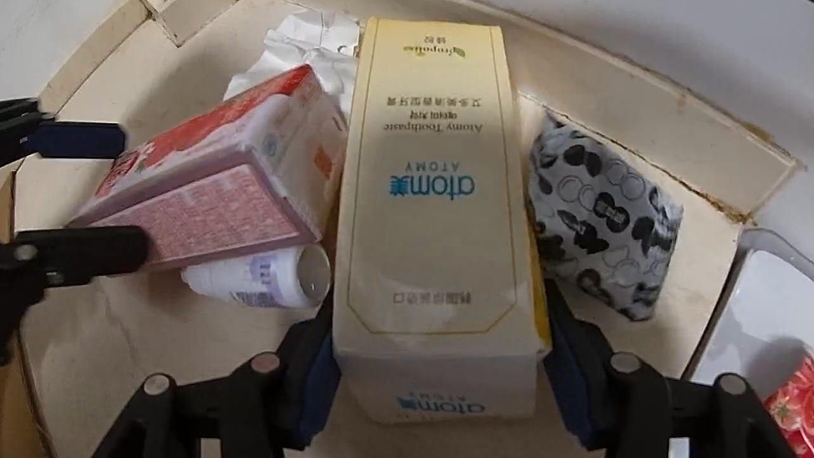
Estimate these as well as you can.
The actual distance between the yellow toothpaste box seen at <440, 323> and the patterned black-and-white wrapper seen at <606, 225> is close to 5.7 cm.
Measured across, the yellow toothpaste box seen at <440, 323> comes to 4.8 cm.
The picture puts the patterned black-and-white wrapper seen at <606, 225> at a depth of 10.7 cm.
